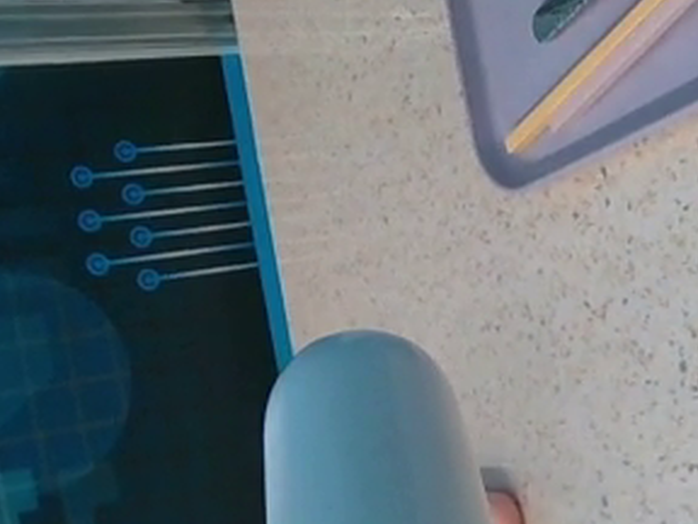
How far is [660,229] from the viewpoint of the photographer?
352mm

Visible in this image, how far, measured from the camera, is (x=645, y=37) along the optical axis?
0.33 metres

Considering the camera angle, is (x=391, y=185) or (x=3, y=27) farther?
(x=3, y=27)

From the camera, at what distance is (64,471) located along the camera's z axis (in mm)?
769

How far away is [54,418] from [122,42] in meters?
0.32

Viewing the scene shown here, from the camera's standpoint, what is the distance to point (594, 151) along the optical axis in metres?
0.38

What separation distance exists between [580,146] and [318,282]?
0.34m

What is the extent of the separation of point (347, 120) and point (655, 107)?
0.952 ft

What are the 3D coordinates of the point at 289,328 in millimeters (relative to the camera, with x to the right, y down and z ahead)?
(-47, 55, 772)

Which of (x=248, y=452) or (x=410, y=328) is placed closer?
(x=410, y=328)

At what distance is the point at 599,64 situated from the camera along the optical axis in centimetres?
35.6

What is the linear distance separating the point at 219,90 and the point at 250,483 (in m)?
0.35

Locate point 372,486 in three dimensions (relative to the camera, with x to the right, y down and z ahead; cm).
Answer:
(0.2, 2.1, 8.6)

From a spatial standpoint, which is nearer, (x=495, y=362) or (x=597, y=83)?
(x=597, y=83)

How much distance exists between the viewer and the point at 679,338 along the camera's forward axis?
0.35 metres

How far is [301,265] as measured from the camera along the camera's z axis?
721mm

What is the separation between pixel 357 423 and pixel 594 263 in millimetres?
316

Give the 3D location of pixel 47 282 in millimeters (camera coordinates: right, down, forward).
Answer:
(-245, 19, 790)

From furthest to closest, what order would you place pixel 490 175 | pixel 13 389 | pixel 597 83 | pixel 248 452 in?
1. pixel 248 452
2. pixel 13 389
3. pixel 490 175
4. pixel 597 83

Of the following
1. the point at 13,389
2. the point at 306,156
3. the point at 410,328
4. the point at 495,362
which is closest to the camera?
the point at 495,362

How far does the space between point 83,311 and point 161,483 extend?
15.7 centimetres

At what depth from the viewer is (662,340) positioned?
35.6 cm

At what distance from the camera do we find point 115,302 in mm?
806
